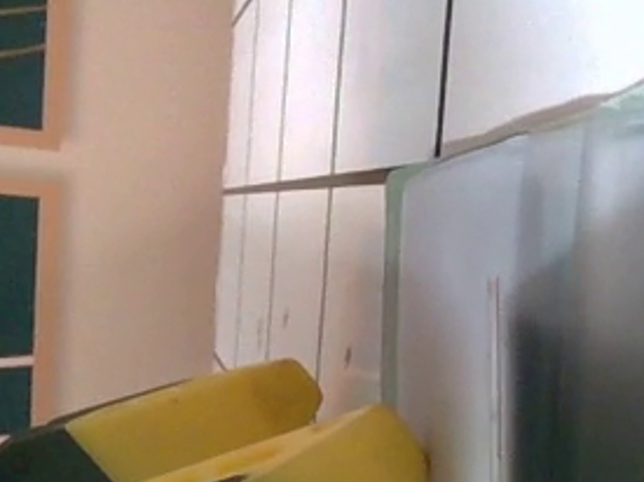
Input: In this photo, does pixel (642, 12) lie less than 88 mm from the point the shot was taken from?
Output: No.
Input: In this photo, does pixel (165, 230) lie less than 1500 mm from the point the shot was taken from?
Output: Yes.
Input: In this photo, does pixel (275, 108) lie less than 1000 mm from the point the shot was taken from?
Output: Yes.
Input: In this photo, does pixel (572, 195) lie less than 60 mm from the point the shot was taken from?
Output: No.
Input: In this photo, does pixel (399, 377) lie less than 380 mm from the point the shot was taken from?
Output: Yes.
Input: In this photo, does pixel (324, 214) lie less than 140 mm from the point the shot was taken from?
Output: No.
